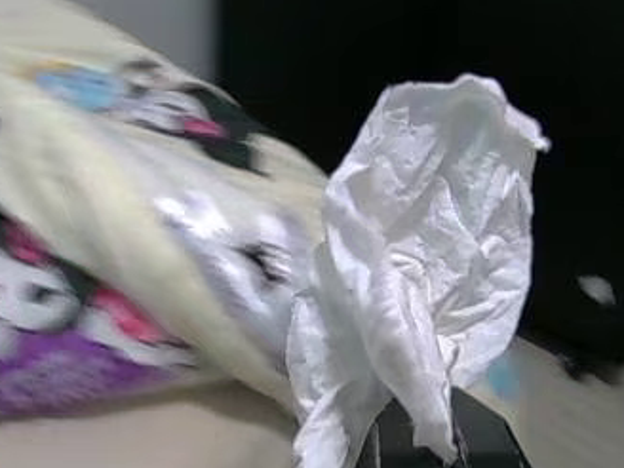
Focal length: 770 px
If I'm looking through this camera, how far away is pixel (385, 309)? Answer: 95 mm
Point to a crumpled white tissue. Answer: (415, 253)
